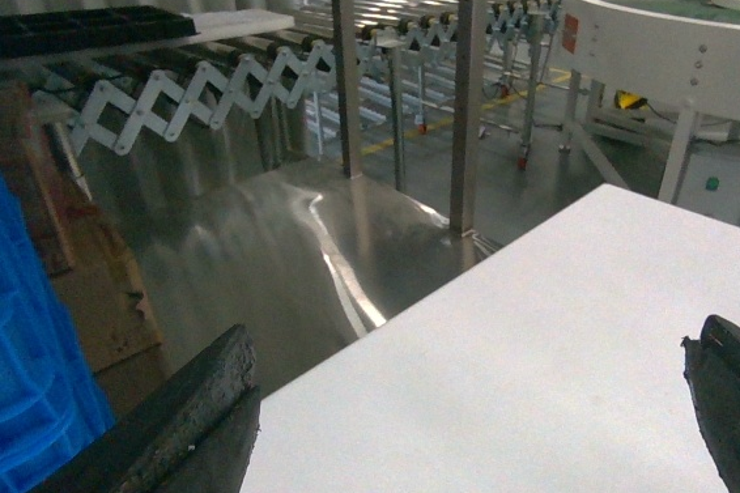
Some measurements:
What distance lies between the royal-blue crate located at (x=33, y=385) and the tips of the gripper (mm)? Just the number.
328

